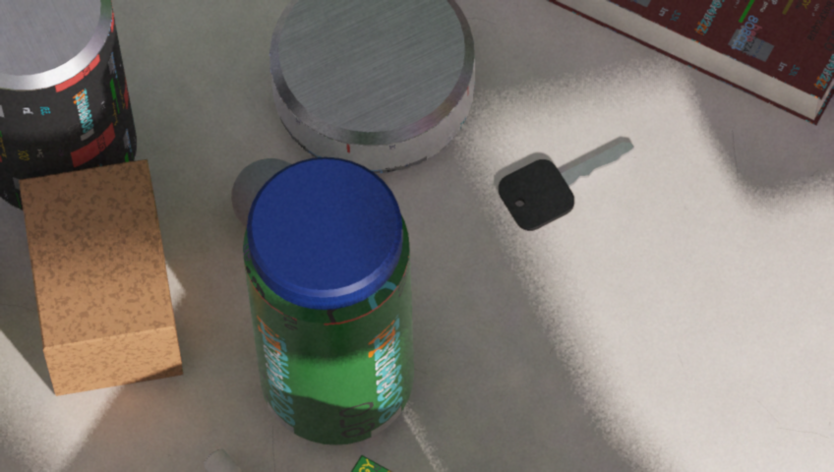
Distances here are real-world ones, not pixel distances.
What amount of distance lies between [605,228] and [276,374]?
0.17 metres

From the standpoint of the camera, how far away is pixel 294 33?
1452 millimetres

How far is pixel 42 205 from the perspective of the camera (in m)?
1.41

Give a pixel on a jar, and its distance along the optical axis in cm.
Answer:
(330, 300), 128.4 cm

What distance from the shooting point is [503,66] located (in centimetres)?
148.4

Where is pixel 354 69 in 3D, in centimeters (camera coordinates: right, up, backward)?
(-2.6, 6.9, -144.5)

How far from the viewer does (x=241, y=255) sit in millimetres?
1448

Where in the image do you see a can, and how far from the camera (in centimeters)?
(373, 78), 144.3 centimeters

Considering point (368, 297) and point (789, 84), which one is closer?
point (368, 297)

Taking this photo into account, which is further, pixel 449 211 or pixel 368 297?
pixel 449 211

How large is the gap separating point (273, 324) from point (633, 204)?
0.21 m

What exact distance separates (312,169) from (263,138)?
0.17 metres

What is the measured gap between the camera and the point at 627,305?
1436mm

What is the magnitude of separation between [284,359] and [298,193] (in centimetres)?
7.7

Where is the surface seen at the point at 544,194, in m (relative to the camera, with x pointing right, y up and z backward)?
(0.053, 0.017, -1.455)

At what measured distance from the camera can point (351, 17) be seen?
4.775 feet

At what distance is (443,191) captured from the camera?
4.789ft

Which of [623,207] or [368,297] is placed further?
[623,207]

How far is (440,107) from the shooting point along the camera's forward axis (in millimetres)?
1438
